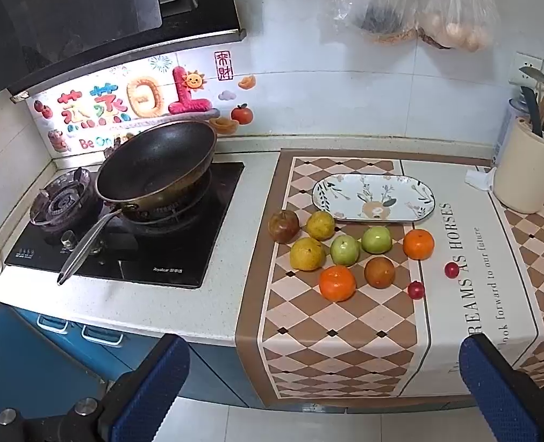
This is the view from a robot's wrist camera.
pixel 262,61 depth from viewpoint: 30 inches
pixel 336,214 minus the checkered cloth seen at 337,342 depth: 8 inches
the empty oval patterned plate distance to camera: 29 inches
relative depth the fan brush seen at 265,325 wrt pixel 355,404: no fan brush in view
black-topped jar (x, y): not in this picture
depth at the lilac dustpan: no lilac dustpan visible
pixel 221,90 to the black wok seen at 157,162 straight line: 10 inches
